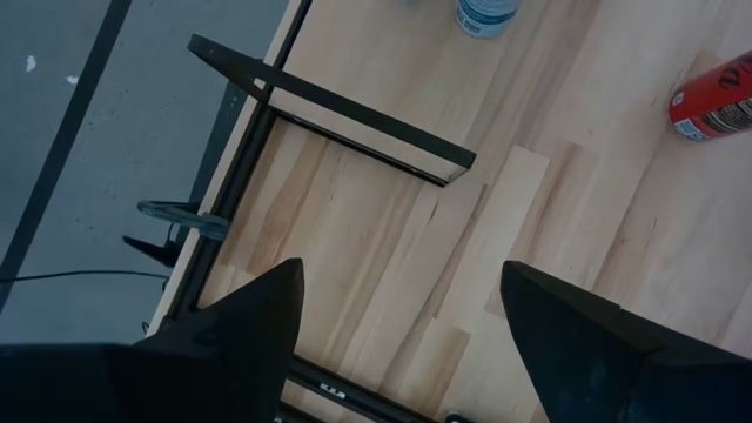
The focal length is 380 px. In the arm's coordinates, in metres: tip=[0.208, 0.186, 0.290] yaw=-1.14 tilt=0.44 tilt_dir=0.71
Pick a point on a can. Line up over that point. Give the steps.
Can: at (711, 101)
Where the gripper would land: (425, 253)
Gap right in the picture ~ 0.254 m
Gap up in the picture ~ 0.135 m
Picture right, in the arm's axes = (cos(yaw), sin(yaw)) = (cos(-1.14), sin(-1.14)) = (0.418, -0.909)
Picture up, in the arm's axes = (-sin(yaw), cos(yaw)) = (0.909, 0.418)
Move = gap right * picture right + gap up * picture up = 0.254 * (0.418, -0.909) + 0.135 * (0.909, 0.418) = (0.229, -0.174) m
Target = tip + move = (0.208, 0.186) + (0.229, -0.174) = (0.437, 0.012) m
Length of the move = sqrt(0.229**2 + (-0.174)**2) = 0.288 m
Lined up to begin with (within 0.02 m)? 0.288 >= 0.02, so no
